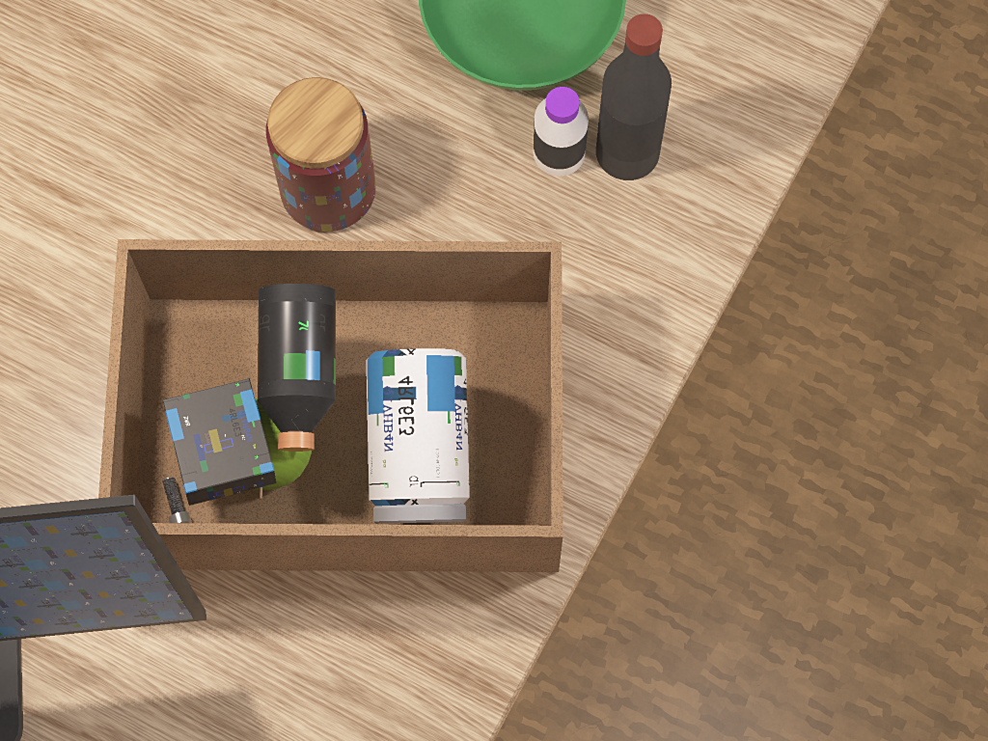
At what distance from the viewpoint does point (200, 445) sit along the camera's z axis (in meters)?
1.67

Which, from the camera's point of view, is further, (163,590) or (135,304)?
(135,304)

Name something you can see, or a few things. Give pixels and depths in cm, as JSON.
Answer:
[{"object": "box", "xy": [219, 442], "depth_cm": 167.4}, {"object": "jar", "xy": [418, 435], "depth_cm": 167.7}]

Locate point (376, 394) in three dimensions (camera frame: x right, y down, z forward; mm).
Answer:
(-98, 20, 1695)

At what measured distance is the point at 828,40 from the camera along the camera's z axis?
76.04 inches

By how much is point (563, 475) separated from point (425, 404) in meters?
0.17

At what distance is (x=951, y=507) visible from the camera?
8.256ft

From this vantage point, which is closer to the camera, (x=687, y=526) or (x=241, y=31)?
(x=241, y=31)

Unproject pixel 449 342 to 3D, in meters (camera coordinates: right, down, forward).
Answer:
(-0.040, -0.026, 1.827)

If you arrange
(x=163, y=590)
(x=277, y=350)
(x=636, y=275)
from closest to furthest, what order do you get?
(x=163, y=590)
(x=277, y=350)
(x=636, y=275)

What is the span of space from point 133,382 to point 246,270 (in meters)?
0.14

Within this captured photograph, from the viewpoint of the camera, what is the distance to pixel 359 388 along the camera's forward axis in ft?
5.95

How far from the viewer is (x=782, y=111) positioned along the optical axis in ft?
6.25

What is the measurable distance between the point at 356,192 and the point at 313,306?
163 mm

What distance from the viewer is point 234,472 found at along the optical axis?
166.3 centimetres

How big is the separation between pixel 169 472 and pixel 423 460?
254mm

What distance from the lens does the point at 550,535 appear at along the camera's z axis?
164.6cm

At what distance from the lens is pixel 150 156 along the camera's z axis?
6.207 feet
